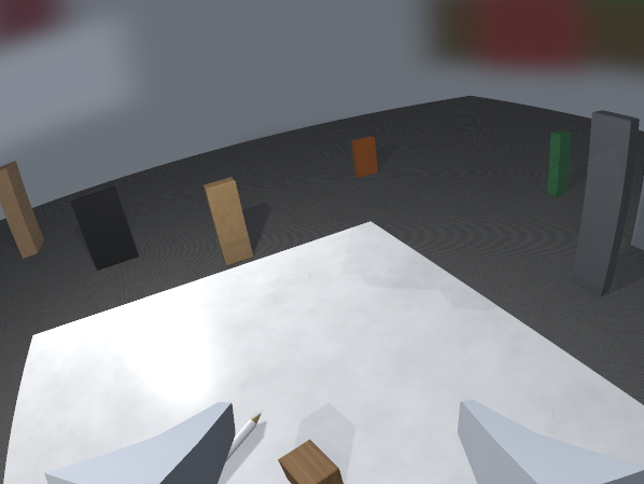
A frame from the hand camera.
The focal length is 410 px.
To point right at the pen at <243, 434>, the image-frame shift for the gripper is down.
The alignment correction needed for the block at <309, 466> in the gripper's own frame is 26 mm to the left and 97 mm down.
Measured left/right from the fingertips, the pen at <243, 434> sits 88 mm to the left.
